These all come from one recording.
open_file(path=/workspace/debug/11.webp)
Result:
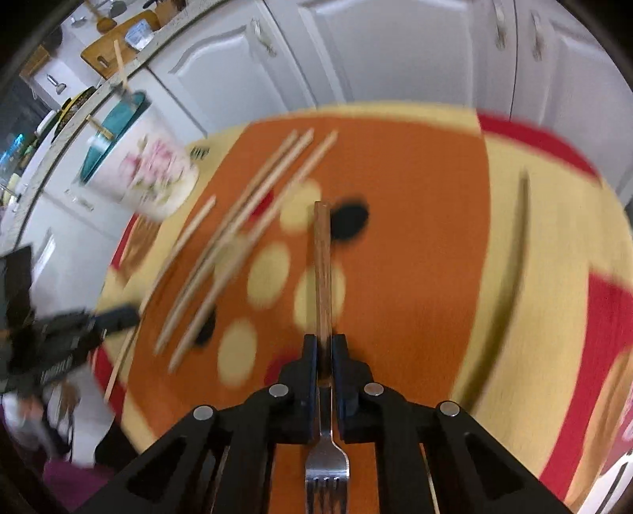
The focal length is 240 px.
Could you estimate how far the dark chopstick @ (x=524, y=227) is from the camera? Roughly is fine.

11 cm.

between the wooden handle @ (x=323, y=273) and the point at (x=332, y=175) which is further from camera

The point at (x=332, y=175).

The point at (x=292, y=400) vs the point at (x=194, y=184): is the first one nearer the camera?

Yes.

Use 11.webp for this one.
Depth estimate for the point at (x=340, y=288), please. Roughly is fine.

14 cm.

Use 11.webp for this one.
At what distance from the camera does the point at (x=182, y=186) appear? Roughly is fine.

23 cm.

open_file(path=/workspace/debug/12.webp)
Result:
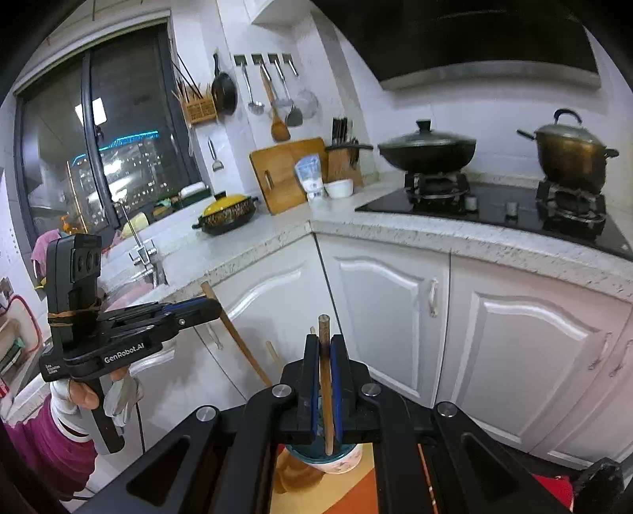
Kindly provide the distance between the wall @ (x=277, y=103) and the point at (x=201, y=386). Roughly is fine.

112 cm.

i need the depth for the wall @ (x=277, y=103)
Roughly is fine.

83 cm.

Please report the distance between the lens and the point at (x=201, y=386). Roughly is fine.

65 cm.

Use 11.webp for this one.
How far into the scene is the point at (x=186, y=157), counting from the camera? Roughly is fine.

23 cm.

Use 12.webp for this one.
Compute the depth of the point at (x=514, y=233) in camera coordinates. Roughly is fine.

35 cm.

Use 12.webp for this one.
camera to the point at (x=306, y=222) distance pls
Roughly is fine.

74 cm.

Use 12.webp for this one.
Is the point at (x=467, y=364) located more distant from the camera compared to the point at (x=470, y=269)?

Yes.

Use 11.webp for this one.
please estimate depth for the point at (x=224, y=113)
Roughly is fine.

58 cm.

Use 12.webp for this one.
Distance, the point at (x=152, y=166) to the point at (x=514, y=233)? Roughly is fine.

146 cm.

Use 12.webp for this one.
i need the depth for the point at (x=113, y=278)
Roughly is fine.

77 cm.

